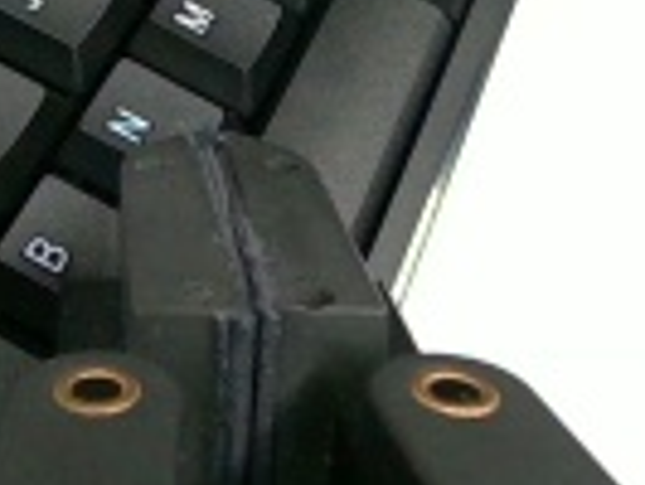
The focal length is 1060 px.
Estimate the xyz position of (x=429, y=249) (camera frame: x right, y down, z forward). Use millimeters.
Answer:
(13, 1, 146)

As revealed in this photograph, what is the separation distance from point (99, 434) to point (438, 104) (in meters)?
0.091

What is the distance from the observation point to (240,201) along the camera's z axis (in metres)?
0.087

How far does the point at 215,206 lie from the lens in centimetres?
8.6

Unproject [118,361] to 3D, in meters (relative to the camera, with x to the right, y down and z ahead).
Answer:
(-0.013, 0.008, 0.068)

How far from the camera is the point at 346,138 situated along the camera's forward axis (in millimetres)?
131

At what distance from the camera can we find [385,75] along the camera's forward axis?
0.137 m

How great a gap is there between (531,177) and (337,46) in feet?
0.125

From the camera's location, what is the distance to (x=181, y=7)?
0.130 meters

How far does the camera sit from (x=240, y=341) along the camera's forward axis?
0.073m

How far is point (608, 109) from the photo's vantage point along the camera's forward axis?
16.9cm

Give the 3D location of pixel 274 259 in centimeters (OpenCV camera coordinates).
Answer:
(-0.4, 0.1, 8.0)

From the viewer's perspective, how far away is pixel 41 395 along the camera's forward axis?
0.211ft

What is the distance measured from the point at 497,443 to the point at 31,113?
0.070 m

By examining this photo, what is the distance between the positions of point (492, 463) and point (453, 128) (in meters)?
0.082

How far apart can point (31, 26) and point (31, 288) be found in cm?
3.4

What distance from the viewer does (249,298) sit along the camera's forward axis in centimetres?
7.5
